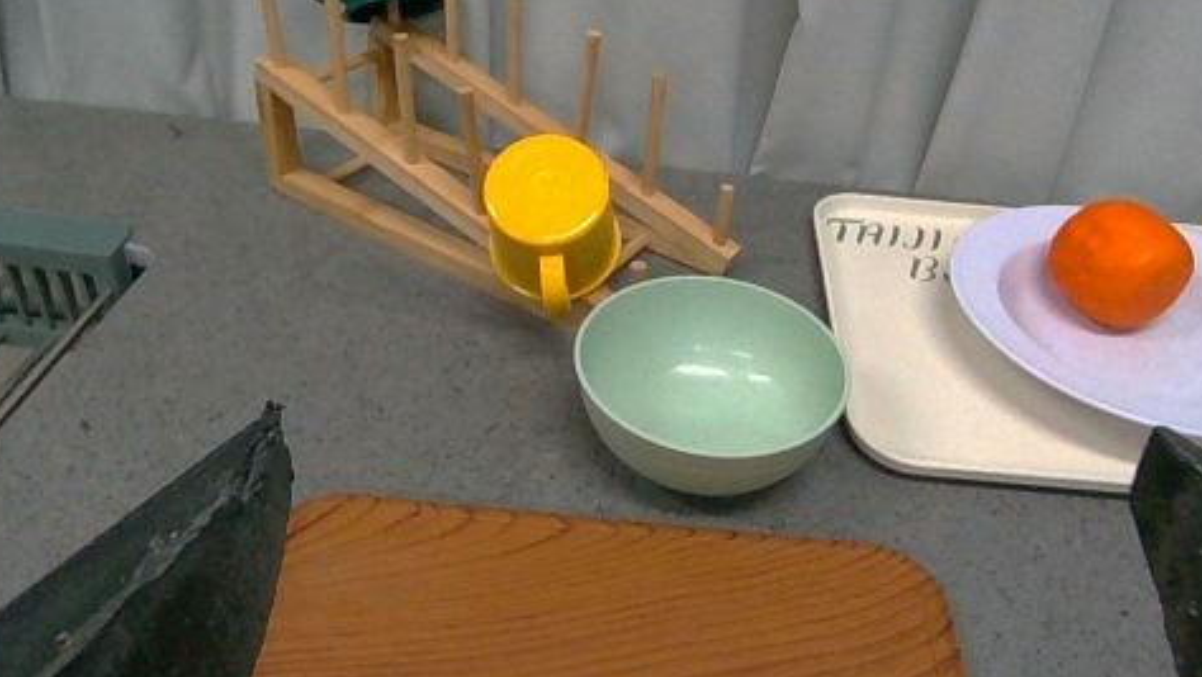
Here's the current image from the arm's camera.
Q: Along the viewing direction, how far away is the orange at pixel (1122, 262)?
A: Looks like 592mm.
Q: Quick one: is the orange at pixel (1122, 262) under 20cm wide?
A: yes
